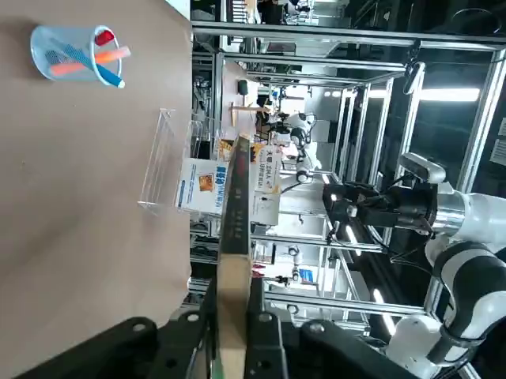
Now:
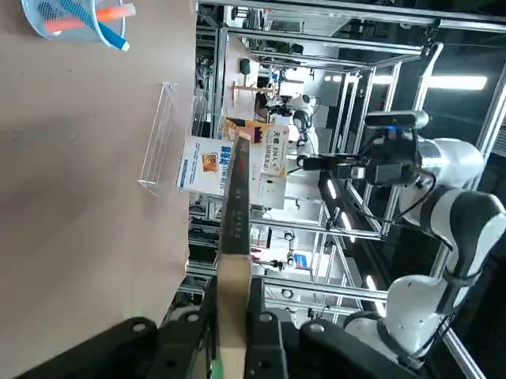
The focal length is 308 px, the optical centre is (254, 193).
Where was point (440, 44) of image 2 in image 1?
[422, 63]
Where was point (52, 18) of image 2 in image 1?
[57, 63]
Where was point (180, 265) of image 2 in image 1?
[182, 282]
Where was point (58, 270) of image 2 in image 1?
[61, 288]
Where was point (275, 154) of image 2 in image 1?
[269, 172]
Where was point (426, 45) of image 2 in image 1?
[410, 64]
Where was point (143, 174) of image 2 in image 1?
[143, 195]
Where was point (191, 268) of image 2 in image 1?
[194, 285]
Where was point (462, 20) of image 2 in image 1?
[443, 41]
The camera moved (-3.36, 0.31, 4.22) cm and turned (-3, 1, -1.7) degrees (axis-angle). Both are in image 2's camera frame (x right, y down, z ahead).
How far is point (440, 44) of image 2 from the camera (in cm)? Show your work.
Same point in image 1: (422, 63)
Lens distortion: small
Corrected for the turn = (422, 63) rotated by (3, -1, 1.7) degrees = (423, 50)
Parallax in x = 423 − 440 = -17 px
Pixels from centre = 423 − 254 = 169 px
Depth = (focal length × move right − pixels from centre × move ahead) / parallax = (308 × (-3.36) − 169 × 4.22) / (-17) = (-1034.88 − 713.18) / (-17) = -1748.06 / (-17) = 102.8 cm
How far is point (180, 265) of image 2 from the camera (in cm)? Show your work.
Same point in image 1: (182, 282)
Lens distortion: small
Corrected for the turn = (182, 282) rotated by (3, -1, 1.7) degrees = (175, 263)
Parallax in x = 175 − 180 = -5 px, too small to triangulate
Depth ≈ 137.5 cm
